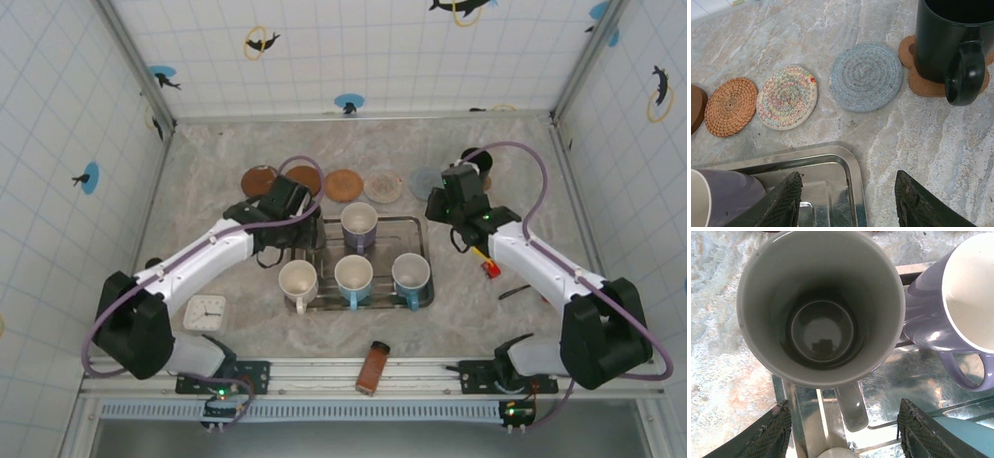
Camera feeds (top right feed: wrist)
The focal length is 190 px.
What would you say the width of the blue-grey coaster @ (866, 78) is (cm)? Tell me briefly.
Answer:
10.2 centimeters, roughly.
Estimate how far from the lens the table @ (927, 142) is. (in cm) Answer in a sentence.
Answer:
It's 21.5 centimeters away.
